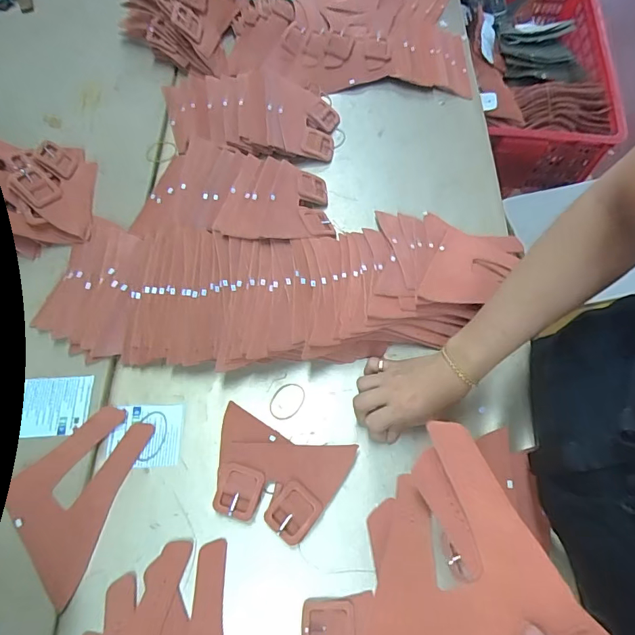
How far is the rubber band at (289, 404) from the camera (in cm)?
54.1
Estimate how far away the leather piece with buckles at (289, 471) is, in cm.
49.9
